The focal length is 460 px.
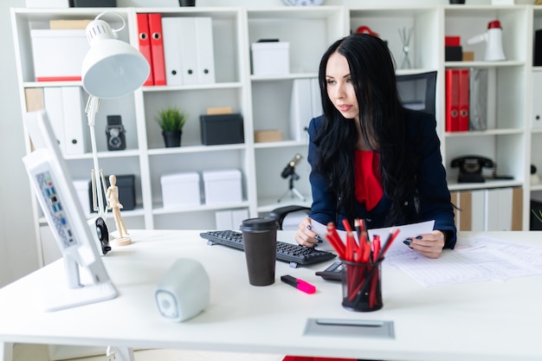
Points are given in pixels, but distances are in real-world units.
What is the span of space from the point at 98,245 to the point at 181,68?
1.55 meters

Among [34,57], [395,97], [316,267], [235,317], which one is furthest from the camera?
[34,57]

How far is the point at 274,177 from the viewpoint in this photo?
311 cm

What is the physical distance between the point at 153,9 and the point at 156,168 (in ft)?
3.16

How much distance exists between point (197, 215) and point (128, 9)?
131 cm

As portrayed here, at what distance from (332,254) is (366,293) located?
1.19 ft

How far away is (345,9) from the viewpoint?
272cm

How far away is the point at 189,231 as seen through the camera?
5.15 feet

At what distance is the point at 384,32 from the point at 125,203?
6.59 ft

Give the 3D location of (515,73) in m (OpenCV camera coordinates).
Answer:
(1.61, -0.71, 3.02)

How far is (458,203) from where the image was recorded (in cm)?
292

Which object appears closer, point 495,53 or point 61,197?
point 61,197

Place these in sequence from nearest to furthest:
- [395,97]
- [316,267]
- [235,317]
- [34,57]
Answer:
[235,317]
[316,267]
[395,97]
[34,57]

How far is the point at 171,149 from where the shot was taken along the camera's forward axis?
2676 millimetres

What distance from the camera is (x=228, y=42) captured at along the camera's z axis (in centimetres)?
293

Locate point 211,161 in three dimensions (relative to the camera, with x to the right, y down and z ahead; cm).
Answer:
(-39, -12, 301)

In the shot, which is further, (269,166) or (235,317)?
(269,166)

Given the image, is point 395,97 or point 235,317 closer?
point 235,317

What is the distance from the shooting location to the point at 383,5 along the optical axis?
2.80 m

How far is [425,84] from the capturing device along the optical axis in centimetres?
219

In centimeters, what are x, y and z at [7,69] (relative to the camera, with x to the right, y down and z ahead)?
(-153, -64, 267)

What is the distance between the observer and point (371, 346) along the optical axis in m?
0.74

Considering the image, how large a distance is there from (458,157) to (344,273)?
2.64m
